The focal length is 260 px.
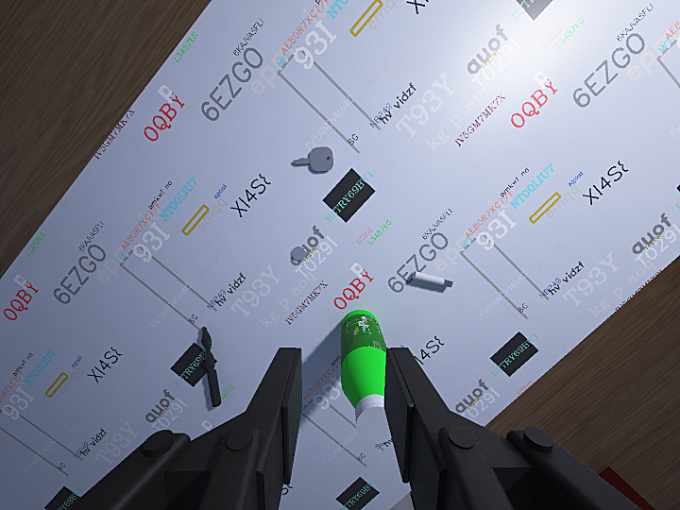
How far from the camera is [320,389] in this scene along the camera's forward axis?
365mm

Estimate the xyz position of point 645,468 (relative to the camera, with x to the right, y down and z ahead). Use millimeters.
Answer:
(1544, 1081, 1321)

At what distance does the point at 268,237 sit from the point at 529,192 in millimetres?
331

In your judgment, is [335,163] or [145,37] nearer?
[335,163]

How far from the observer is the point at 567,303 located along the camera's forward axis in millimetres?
347

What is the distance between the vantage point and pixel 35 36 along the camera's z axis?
1024mm

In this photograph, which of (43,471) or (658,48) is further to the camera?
(43,471)

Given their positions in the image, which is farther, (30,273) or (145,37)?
(145,37)

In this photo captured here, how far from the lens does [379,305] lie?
0.347 metres

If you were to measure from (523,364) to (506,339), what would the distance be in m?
0.045

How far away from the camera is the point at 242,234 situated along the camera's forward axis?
13.10 inches

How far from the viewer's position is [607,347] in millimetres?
1222

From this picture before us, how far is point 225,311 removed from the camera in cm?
34.8

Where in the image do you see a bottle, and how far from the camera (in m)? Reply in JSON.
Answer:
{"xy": [365, 374], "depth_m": 0.219}

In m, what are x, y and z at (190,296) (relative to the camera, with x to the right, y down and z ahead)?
(-0.197, 0.054, 0.345)

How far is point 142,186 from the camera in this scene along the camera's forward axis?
32.4 cm

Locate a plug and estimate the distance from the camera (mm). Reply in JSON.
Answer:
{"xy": [432, 279], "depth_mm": 330}

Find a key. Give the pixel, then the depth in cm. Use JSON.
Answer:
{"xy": [318, 160], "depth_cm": 31.6}

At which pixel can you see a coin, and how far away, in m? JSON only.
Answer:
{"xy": [298, 253], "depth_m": 0.334}

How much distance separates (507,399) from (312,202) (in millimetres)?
384

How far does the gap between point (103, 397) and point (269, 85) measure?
18.65 inches
